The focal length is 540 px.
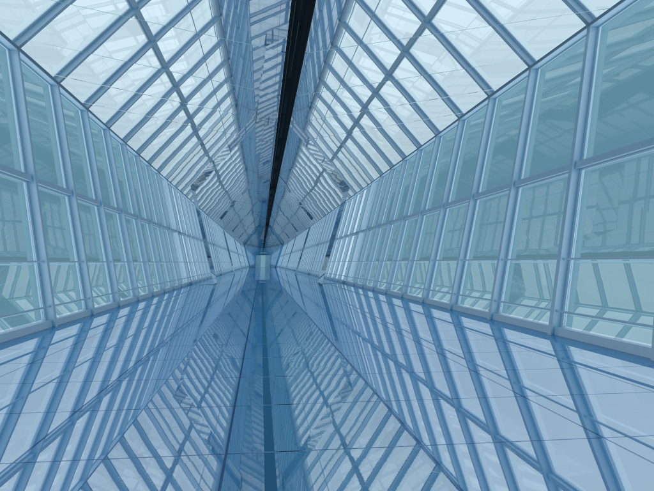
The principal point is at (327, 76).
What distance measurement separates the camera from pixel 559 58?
42966mm

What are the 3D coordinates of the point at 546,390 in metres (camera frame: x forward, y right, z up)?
(3.99, 1.62, -2.32)

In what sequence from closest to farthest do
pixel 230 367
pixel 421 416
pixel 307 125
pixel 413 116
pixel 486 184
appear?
pixel 421 416, pixel 230 367, pixel 307 125, pixel 413 116, pixel 486 184

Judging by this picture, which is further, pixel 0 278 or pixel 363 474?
pixel 0 278

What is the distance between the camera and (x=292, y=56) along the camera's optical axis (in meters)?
7.71

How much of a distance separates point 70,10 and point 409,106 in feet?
22.9

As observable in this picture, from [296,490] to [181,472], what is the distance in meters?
0.58

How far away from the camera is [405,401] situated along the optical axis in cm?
372

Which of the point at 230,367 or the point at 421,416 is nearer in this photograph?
the point at 421,416

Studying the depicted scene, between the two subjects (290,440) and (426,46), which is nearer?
(290,440)

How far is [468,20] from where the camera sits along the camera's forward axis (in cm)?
729

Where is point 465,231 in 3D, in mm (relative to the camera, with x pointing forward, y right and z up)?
(11302, 2890, -3221)

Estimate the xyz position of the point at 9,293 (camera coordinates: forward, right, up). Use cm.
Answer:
(2500, -1469, -999)

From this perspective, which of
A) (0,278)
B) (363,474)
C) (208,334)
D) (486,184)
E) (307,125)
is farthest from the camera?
(486,184)

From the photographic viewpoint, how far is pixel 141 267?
2571 cm

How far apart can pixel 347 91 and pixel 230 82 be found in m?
2.04

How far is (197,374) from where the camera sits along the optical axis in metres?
4.64

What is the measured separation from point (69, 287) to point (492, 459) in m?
24.7

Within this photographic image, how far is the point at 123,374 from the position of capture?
15.3 ft

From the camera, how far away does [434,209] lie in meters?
14.2

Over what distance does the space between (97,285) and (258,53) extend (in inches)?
781

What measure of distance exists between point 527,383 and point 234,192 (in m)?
20.9

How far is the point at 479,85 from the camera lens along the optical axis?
36.4 feet
